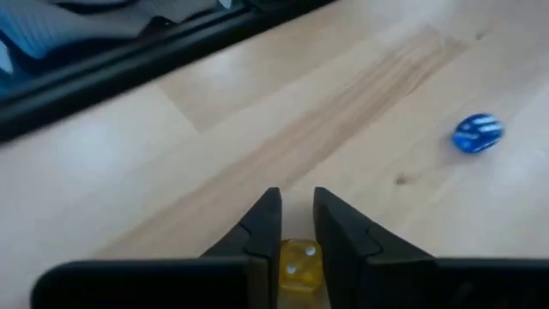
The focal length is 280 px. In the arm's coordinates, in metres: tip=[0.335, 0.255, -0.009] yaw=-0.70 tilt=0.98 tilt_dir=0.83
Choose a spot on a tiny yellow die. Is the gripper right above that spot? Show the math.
Tiny yellow die: pixel (298, 259)
Spot straight below the gripper: (299, 205)
Error right in the picture ≈ -0.003 m
Error up in the picture ≈ -0.023 m
Picture right, in the arm's axes = (cos(yaw), sin(yaw)) = (cos(-0.70), sin(-0.70)) = (0.765, -0.644)
Picture up, in the arm's axes = (-sin(yaw), cos(yaw)) = (0.644, 0.765)
Move = error right * picture right + error up * picture up = -0.003 * (0.765, -0.644) + (-0.023) * (0.644, 0.765) = (-0.017, -0.016) m
Goal = tip + move = (0.335, 0.255) + (-0.017, -0.016) = (0.318, 0.239) m
Distance to move = sqrt((-0.017)^2 + (-0.016)^2) = 0.023 m
Lined up (within 0.02 m)? 0.023 >= 0.02, so no
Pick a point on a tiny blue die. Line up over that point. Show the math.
Tiny blue die: pixel (477, 134)
Spot straight below the gripper: (299, 205)
Error right in the picture ≈ 0.082 m
Error up in the picture ≈ 0.033 m
Picture right, in the arm's axes = (cos(yaw), sin(yaw)) = (cos(-0.70), sin(-0.70)) = (0.765, -0.644)
Picture up, in the arm's axes = (-sin(yaw), cos(yaw)) = (0.644, 0.765)
Move = error right * picture right + error up * picture up = 0.082 * (0.765, -0.644) + 0.033 * (0.644, 0.765) = (0.084, -0.028) m
Goal = tip + move = (0.335, 0.255) + (0.084, -0.028) = (0.419, 0.227) m
Distance to move = sqrt(0.084^2 + (-0.028)^2) = 0.089 m
Lined up already (within 0.02 m)? 0.089 >= 0.02, so no
